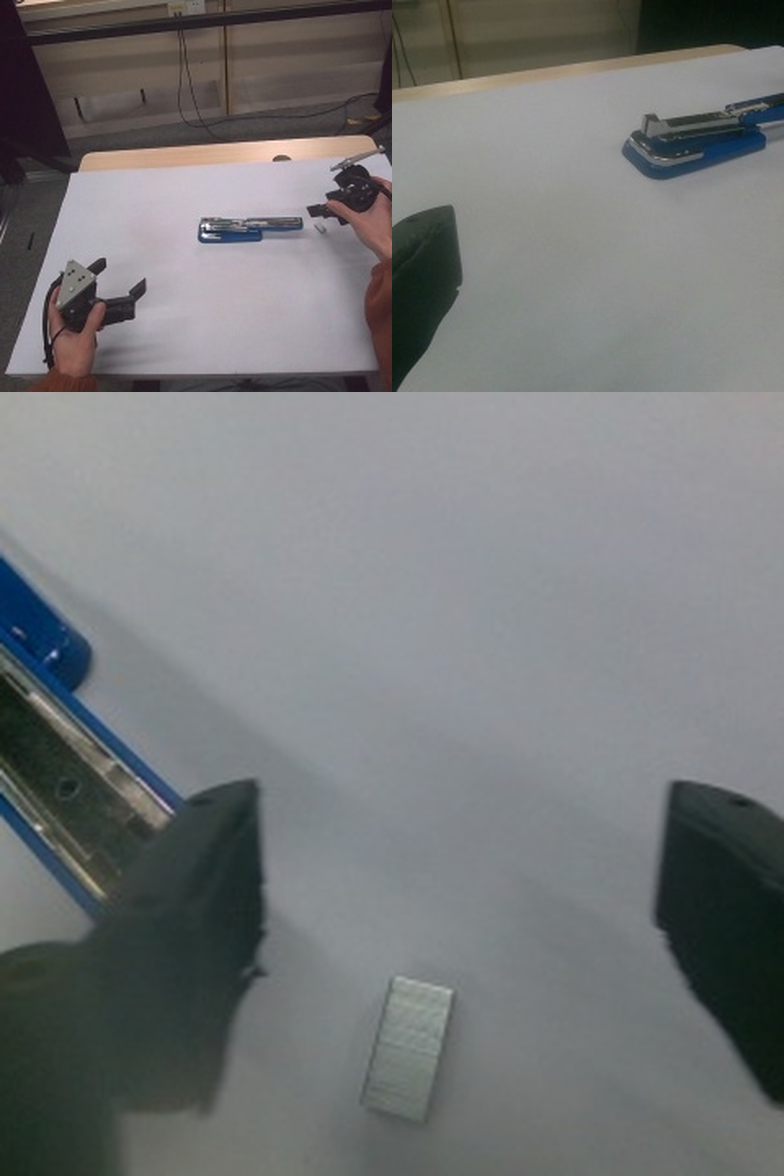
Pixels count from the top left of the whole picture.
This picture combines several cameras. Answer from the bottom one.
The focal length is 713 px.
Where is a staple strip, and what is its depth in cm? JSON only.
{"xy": [409, 1043], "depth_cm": 13.8}
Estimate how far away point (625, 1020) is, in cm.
13.6
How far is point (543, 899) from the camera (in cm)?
14.7
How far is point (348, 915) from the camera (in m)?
0.15
